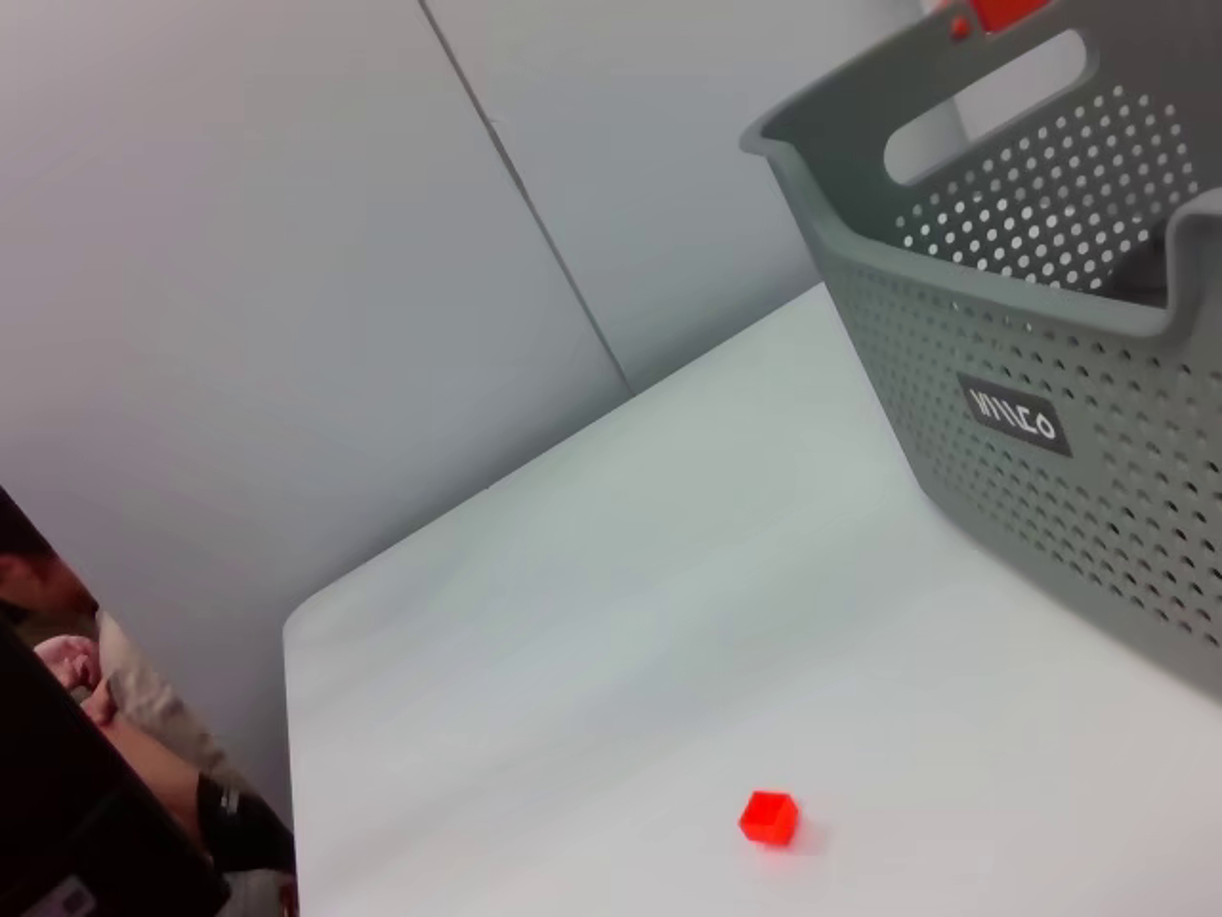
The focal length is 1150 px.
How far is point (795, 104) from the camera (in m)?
0.509
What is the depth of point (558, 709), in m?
0.556
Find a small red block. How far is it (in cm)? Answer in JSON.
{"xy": [770, 816], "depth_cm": 41.8}
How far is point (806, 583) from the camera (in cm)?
54.5
